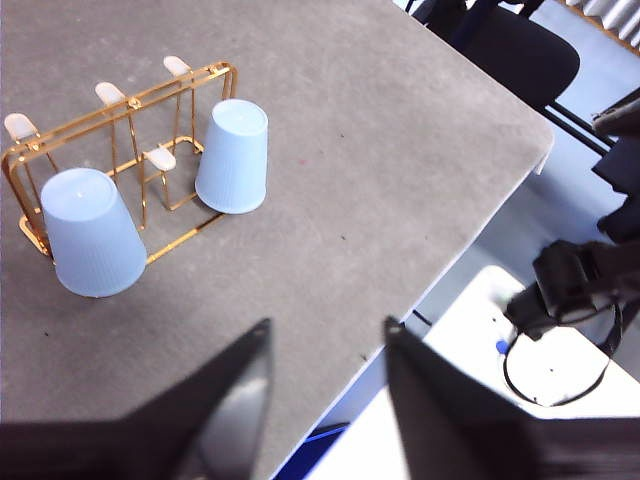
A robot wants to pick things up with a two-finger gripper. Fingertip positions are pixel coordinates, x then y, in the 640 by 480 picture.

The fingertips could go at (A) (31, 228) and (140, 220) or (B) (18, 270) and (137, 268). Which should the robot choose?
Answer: A

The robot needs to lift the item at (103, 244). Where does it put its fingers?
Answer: [[34, 237], [140, 213]]

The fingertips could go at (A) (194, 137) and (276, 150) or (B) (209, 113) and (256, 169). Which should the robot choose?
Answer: A

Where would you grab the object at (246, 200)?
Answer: [[196, 137], [275, 151]]

